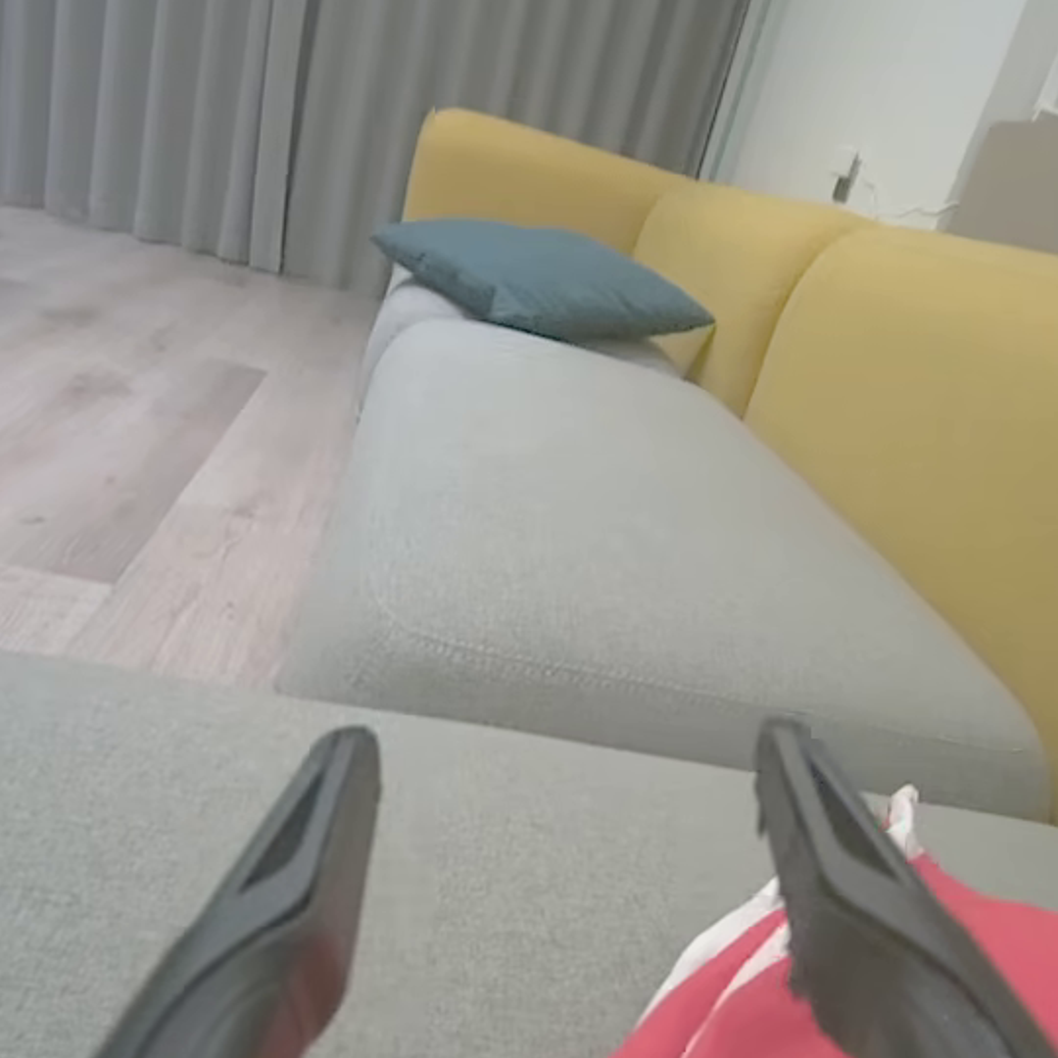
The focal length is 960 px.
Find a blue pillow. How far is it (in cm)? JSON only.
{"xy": [547, 283], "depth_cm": 160.1}
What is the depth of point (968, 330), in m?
1.05
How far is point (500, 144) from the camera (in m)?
2.57
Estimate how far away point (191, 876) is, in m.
0.32
